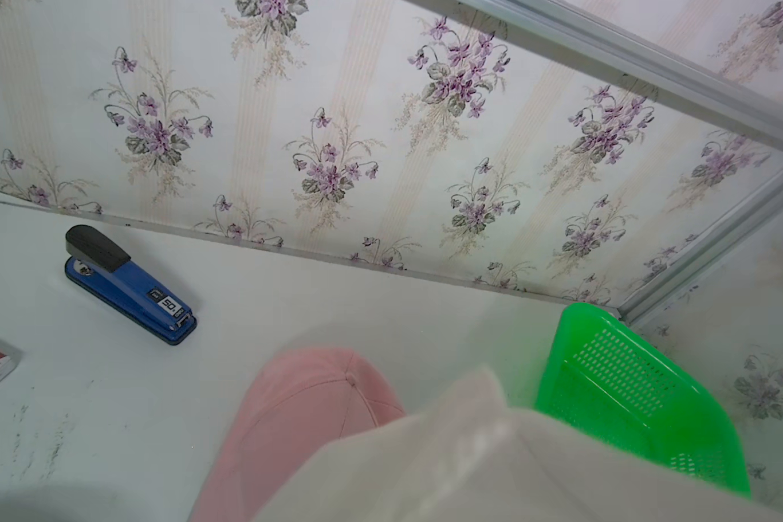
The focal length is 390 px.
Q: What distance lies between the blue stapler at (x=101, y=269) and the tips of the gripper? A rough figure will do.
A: 44cm
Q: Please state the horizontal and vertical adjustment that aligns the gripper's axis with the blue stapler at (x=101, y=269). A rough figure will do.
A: left: 31cm / down: 12cm
